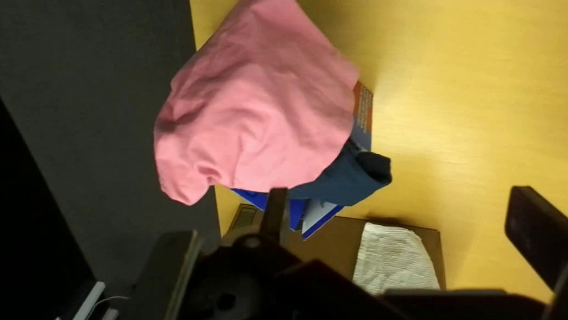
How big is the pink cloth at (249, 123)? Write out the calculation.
True size: about 24.4 cm
Edges: (181, 201), (325, 36)
Size in pixels = sqrt((325 - 181)^2 + (201 - 36)^2) = 219 px
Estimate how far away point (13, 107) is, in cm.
189.1
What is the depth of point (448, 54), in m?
0.630
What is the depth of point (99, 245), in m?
2.568
